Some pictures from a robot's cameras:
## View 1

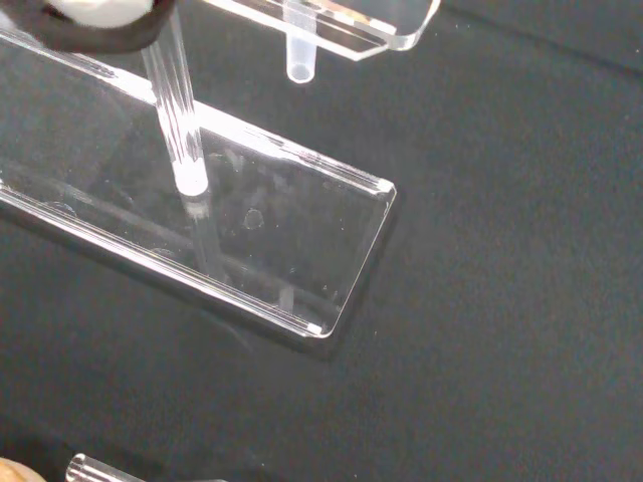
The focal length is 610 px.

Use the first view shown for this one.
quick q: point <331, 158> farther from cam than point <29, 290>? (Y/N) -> Y
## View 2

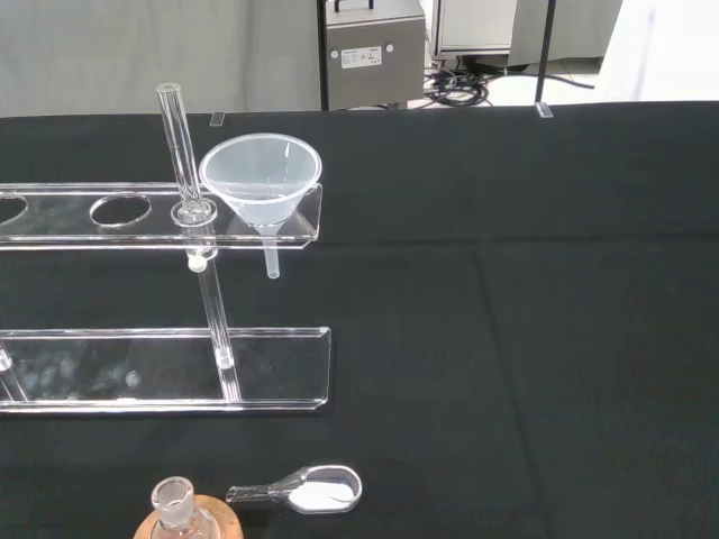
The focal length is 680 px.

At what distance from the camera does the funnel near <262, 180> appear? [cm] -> 53.4
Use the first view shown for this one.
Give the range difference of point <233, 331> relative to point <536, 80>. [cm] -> -8.8
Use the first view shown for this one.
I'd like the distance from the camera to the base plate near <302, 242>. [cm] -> 31.5
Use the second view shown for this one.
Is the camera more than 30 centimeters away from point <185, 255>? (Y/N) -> Y
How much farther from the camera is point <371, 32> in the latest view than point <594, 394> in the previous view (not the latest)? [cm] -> 176.9
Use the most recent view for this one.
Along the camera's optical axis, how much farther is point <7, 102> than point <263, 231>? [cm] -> 135.1
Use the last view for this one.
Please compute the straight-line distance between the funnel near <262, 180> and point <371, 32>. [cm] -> 166.2
